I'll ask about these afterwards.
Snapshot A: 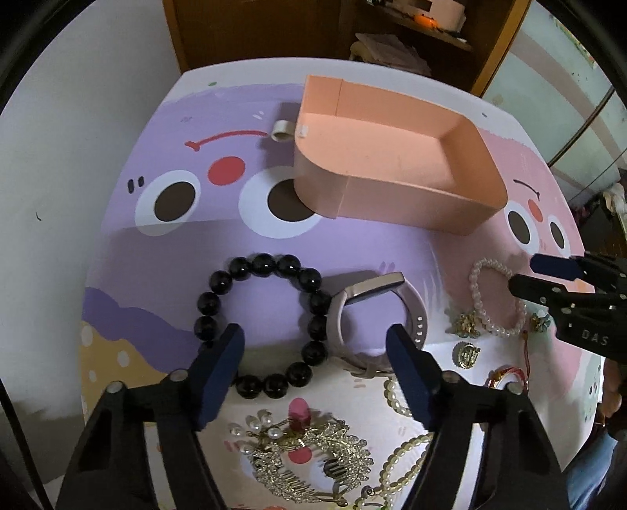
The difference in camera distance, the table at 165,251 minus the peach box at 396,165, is -4.0 cm.
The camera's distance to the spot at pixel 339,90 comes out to 18.2 cm.
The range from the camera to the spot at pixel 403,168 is 19.7 cm.
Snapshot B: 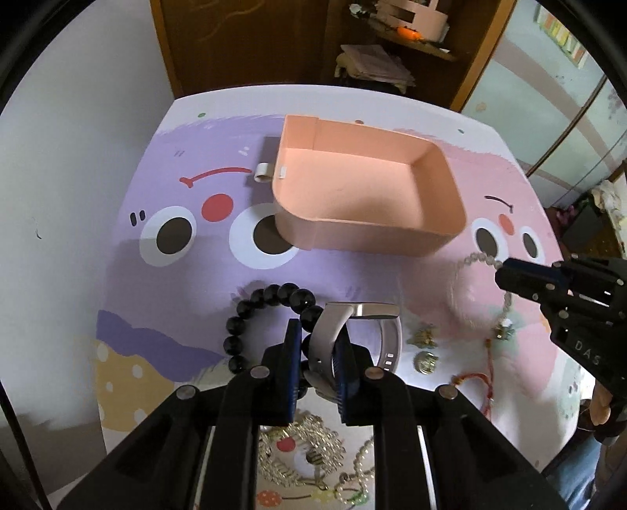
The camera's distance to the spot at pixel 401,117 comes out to 30.5 cm.
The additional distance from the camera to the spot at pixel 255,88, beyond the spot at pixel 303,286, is 10.8 cm.
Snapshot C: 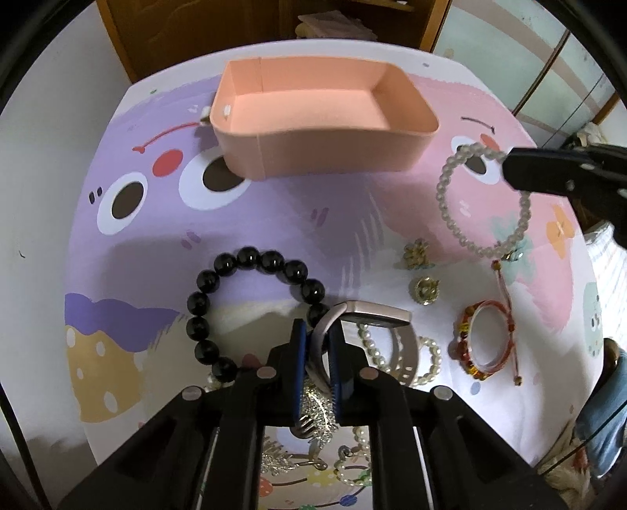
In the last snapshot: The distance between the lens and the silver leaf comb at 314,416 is 12.8 cm.
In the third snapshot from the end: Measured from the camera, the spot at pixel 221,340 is 9.1 cm away.
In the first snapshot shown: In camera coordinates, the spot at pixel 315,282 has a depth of 14.8 cm.
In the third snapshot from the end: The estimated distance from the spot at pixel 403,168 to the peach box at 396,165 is 0.7 cm.
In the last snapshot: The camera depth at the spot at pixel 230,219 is 16.4 cm.
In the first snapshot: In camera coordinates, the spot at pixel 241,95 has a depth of 22.8 cm.
